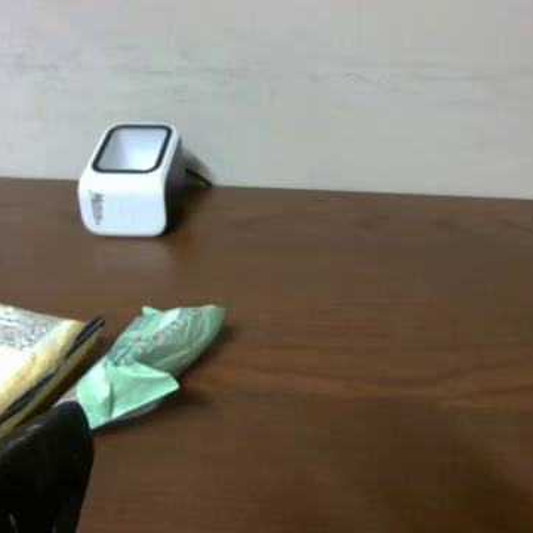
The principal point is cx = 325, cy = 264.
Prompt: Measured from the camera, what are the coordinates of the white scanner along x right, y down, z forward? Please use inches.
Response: -7.4, -3.0, 18.3

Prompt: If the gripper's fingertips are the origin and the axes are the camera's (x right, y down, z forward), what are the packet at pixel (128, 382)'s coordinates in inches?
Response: -4.3, 1.2, 6.7

